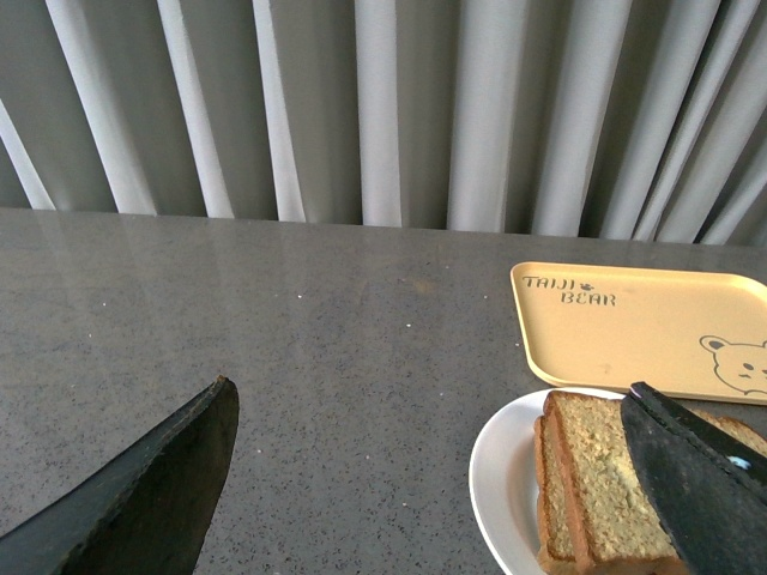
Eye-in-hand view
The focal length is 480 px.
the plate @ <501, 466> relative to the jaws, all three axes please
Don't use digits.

Right: seventy-five millimetres, down: two hundred eight millimetres, forward: one hundred fifty-four millimetres.

